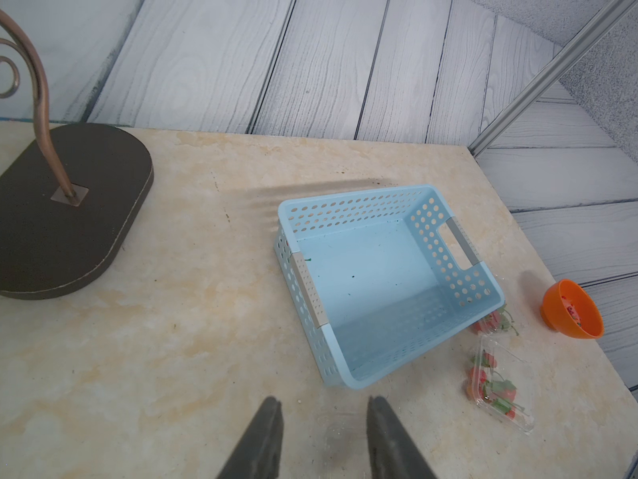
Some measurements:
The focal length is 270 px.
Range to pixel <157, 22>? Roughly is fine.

32 centimetres

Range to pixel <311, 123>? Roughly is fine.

51 centimetres

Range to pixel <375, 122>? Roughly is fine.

58 centimetres

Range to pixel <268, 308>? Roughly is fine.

33 centimetres

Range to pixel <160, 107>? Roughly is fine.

38 centimetres

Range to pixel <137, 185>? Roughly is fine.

31 centimetres

